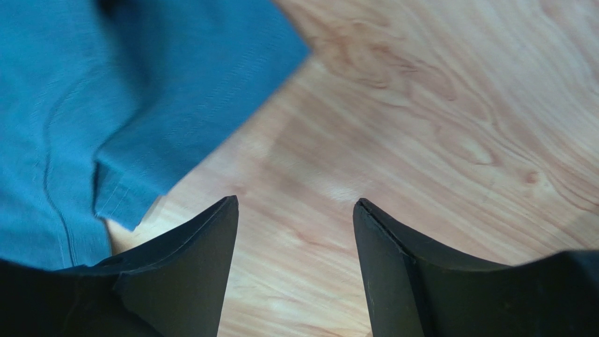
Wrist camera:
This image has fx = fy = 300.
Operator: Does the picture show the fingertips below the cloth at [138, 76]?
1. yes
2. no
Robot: 1. yes
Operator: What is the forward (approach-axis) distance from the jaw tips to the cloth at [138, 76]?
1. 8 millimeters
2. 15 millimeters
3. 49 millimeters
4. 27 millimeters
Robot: 3. 49 millimeters
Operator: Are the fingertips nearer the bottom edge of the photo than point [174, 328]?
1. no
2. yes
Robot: 1. no
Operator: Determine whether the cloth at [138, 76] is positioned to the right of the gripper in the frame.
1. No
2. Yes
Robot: 1. No
